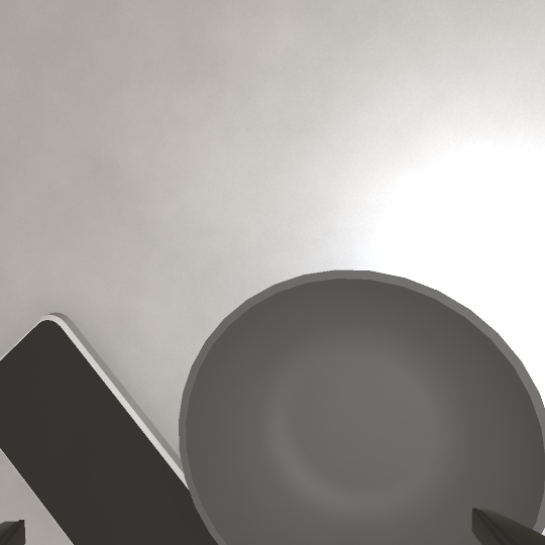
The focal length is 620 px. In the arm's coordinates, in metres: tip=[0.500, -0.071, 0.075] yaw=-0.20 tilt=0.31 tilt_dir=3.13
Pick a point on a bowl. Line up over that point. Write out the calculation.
Bowl: at (360, 419)
Going straight down, the gripper lands at: (325, 391)
Offset right in the image ≈ 0.014 m
Offset up in the image ≈ -0.010 m
Image right, in the arm's axes = (cos(yaw), sin(yaw)) = (cos(-0.20), sin(-0.20)) = (0.980, -0.199)
Image up, in the arm's axes = (-sin(yaw), cos(yaw)) = (0.199, 0.980)
Move = offset right × image right + offset up × image up = 0.014 × (0.980, -0.199) + (-0.010) × (0.199, 0.980) = (0.012, -0.013) m
Target = tip + move = (0.500, -0.071) + (0.012, -0.013) = (0.512, -0.084) m
Length of the move = √(0.012² + (-0.013)²) = 0.018 m
Lined up to begin with (within 0.02 m)? 0.018 < 0.02, so yes
